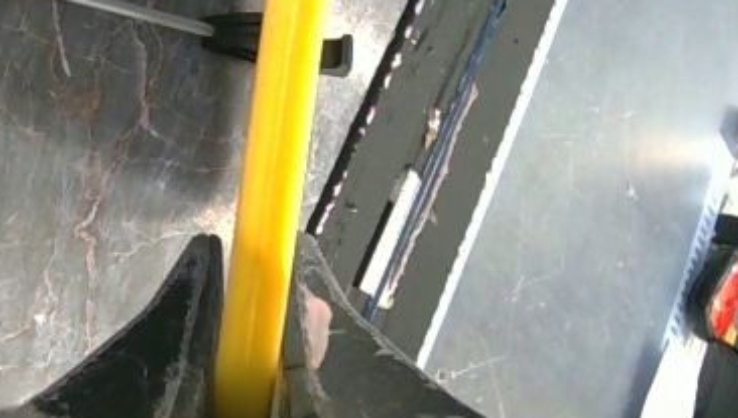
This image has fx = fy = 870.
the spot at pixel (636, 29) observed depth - 67 centimeters
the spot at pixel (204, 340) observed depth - 10 centimeters
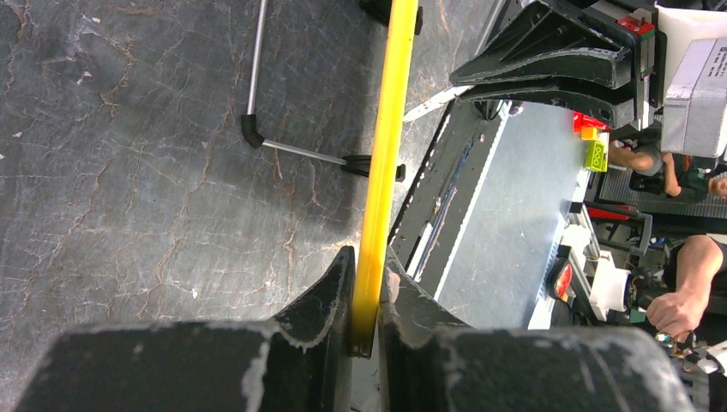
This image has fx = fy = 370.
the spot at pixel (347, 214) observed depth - 36 centimeters
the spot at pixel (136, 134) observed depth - 23 centimeters
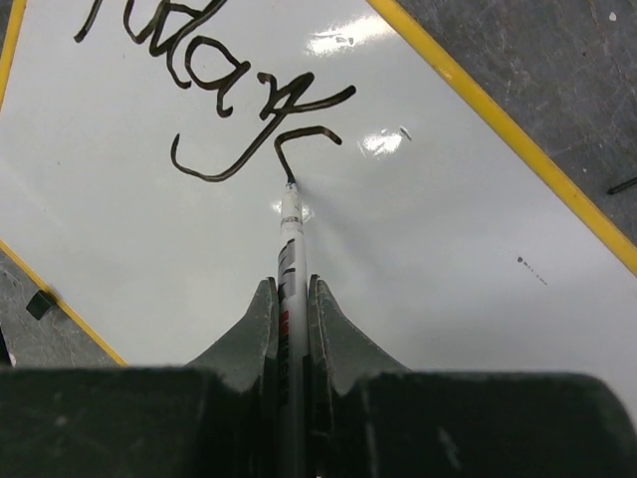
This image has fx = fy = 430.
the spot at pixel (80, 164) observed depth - 23 centimeters
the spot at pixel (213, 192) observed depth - 20 centimeters
